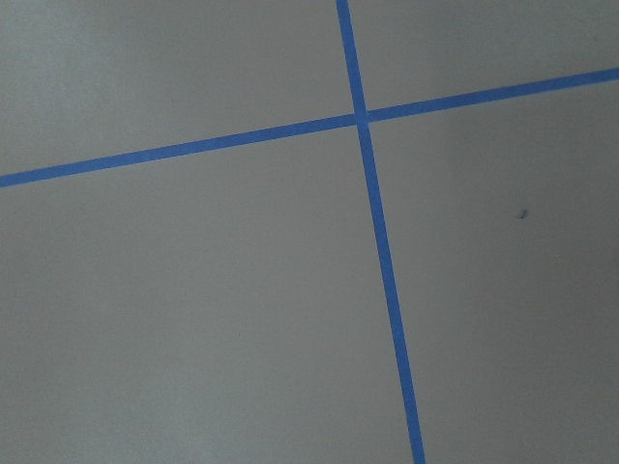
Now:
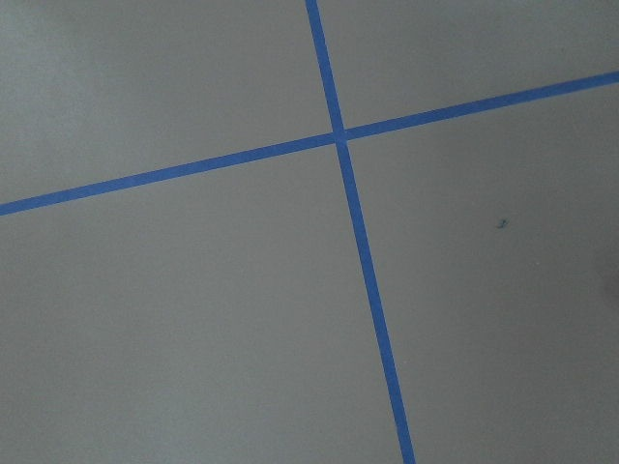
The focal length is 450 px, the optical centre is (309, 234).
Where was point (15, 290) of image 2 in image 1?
[26, 261]
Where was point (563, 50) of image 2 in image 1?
[594, 39]
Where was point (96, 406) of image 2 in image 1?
[103, 381]
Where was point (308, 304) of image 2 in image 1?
[321, 287]
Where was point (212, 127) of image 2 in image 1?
[231, 103]
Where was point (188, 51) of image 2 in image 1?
[209, 24]
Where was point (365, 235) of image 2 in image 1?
[382, 220]
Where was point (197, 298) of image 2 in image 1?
[210, 276]
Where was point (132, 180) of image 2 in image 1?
[148, 154]
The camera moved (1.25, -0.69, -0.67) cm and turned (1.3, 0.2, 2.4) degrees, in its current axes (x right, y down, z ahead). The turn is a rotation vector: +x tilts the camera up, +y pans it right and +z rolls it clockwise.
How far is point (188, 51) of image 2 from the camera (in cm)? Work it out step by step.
Same point in image 1: (209, 24)
Lens distortion: small
Without the rotation = (209, 24) rotated by (-1.3, -0.2, -2.4) degrees = (200, 40)
Shift in x = 200 - 188 = 12 px
Pixels from centre = 200 - 309 = -109 px
Depth = (focal length * move right - pixels from centre * move ahead) / shift = (450 * 1.25 - (-109) * (-0.67)) / 12 = (562.5 - 73.03) / 12 = 489.47 / 12 = 40.8 cm
